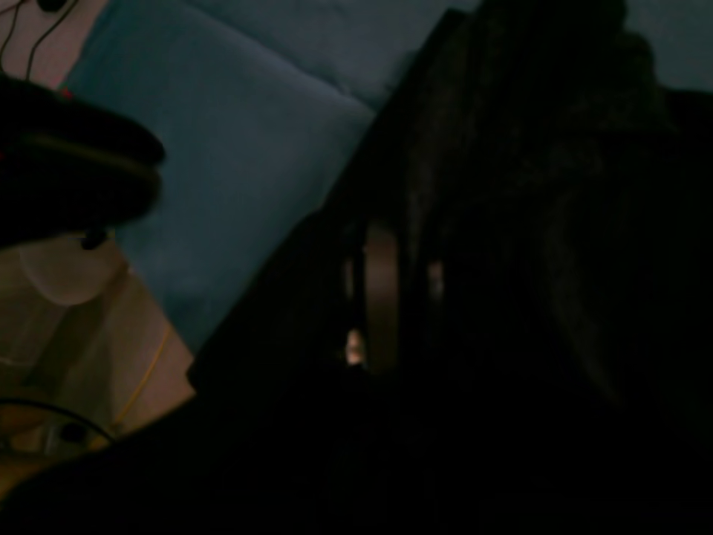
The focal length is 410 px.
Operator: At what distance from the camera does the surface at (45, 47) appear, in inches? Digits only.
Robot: 21.2
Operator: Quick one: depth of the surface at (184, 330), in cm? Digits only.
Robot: 26.8
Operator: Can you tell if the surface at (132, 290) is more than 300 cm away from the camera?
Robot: no
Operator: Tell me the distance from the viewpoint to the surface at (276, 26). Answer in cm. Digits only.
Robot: 28.6
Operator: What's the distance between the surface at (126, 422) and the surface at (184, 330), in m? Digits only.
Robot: 1.575
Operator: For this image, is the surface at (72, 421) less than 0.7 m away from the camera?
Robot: no
